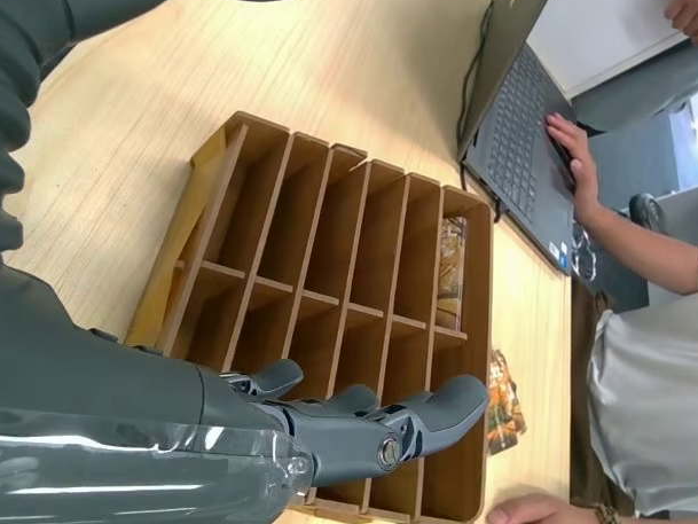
[request] The spot at (x=572, y=518) or the spot at (x=226, y=342): which one is farther away from the camera?
[reply] The spot at (x=572, y=518)
[request] Estimate the true distance between the spot at (x=238, y=259) and the spot at (x=226, y=342).
[reply] About 59 mm
[request] For this image, determine the depth of the spot at (x=60, y=81).
[reply] About 334 mm
[request] From the camera's point of view, is the spot at (x=238, y=259) more than 200 mm away? Reply YES or NO.
[reply] YES
